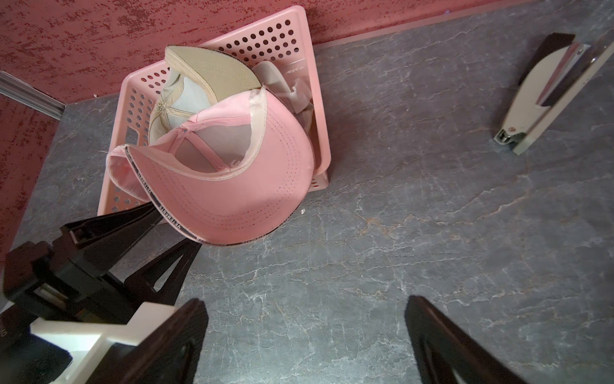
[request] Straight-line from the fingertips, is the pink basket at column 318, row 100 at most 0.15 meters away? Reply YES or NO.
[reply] NO.
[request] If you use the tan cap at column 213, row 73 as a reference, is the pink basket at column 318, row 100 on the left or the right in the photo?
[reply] right
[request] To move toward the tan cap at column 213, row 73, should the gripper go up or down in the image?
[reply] up
